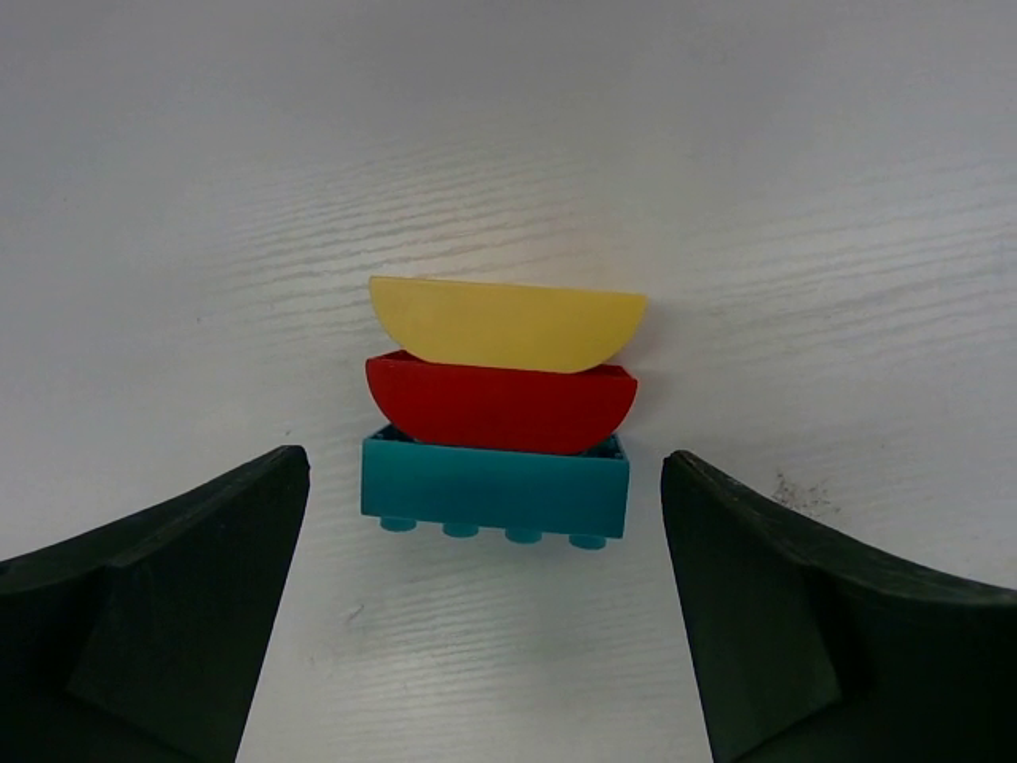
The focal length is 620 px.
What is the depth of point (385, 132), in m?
0.168
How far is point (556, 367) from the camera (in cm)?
14.1
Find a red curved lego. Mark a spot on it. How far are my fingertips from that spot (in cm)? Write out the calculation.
Where the fingertips would meet: pixel (479, 461), depth ≈ 14.9 cm
Red curved lego: pixel (471, 406), depth ≈ 14.4 cm
Forward = object depth − fingertip depth = 14.4 − 14.9 = -0.5 cm
Right of the fingertips ≈ -0.2 cm
Down from the fingertips ≈ -1.3 cm
Total distance = √(forward² + right² + down²) = √((-0.5)² + (-0.2)² + (-1.3)²) = 1.4 cm
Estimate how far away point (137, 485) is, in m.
0.188
